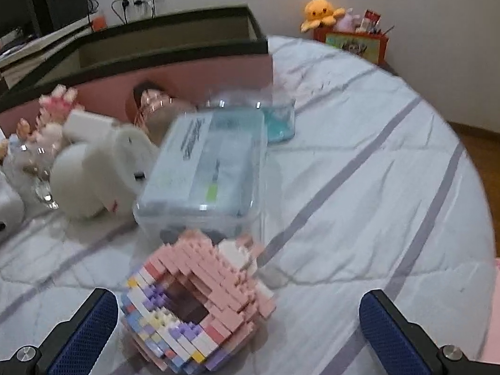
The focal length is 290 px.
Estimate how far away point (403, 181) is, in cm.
16.0
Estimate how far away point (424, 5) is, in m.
0.942
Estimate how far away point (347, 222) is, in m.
0.143
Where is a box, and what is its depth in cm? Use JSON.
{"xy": [204, 184], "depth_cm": 12.9}
